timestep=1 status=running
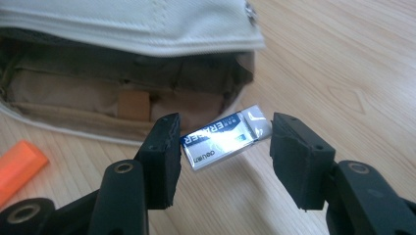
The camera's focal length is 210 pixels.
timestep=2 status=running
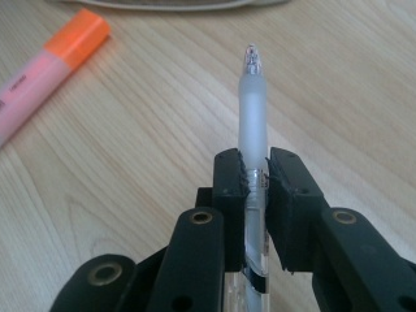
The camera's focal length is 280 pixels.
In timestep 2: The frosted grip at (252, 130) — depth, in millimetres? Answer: 91 mm, roughly.
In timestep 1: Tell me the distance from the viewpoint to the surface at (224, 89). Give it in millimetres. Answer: I'd say 153 mm.
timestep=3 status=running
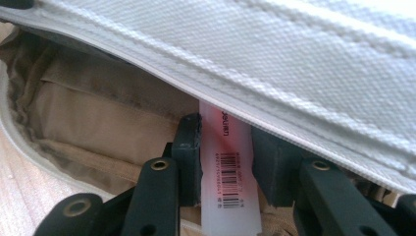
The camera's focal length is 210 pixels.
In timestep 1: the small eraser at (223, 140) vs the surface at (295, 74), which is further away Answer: My answer is the surface at (295, 74).
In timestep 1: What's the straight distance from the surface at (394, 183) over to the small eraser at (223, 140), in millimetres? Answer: 123 mm
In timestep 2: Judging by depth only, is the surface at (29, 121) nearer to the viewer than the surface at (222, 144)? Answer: no
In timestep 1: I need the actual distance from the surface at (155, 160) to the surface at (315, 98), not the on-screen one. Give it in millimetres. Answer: I'd say 141 mm.
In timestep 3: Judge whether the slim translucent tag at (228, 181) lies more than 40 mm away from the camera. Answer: yes
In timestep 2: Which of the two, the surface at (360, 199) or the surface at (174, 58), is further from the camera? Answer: I think the surface at (174, 58).
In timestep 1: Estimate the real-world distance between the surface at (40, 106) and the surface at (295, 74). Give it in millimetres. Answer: It comes to 207 mm.
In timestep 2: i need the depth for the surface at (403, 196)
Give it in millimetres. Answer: 132 mm, roughly.
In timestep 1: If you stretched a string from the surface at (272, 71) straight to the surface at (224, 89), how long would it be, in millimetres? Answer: Around 53 mm, point to point.
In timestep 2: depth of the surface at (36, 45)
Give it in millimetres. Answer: Approximately 213 mm.
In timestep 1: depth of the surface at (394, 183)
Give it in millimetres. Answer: Looks like 132 mm.
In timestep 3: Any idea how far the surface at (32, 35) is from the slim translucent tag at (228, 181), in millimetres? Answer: Around 144 mm, point to point.
